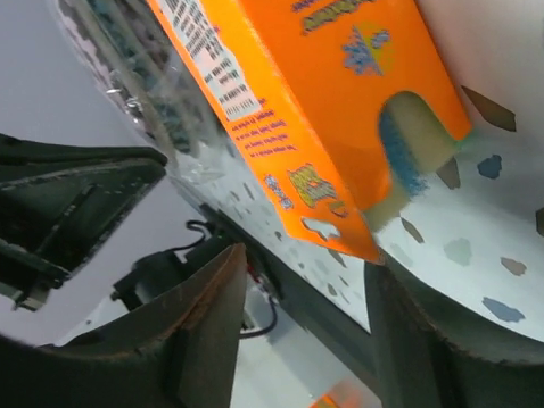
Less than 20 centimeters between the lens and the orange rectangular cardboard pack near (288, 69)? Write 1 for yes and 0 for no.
1
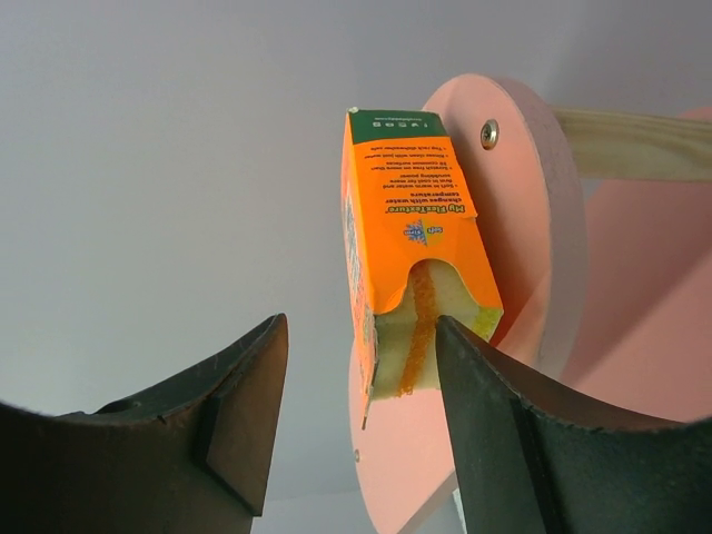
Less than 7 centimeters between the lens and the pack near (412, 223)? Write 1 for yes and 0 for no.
0
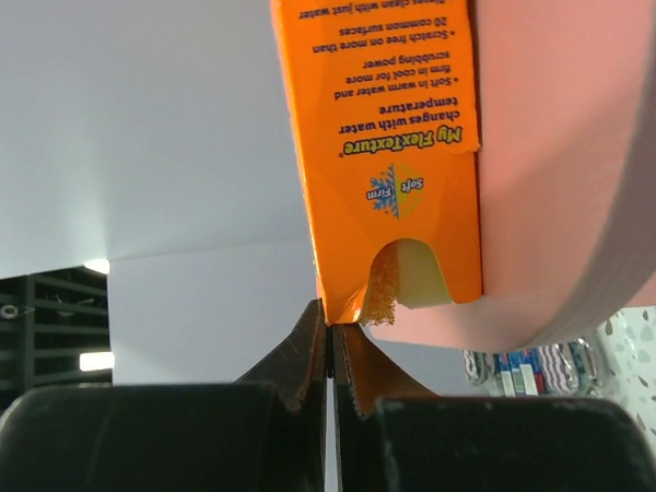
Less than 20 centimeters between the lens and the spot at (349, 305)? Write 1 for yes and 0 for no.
1
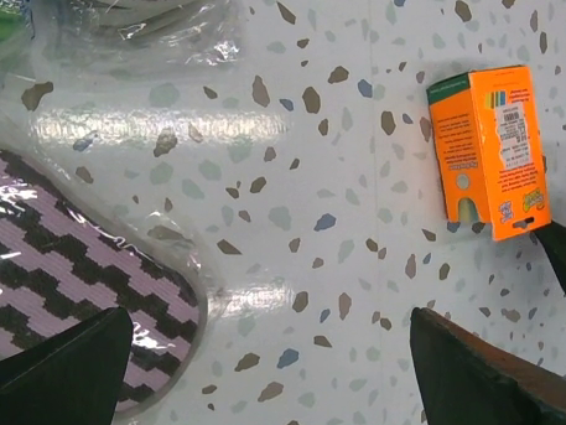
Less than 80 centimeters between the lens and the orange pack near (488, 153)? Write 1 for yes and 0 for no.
1
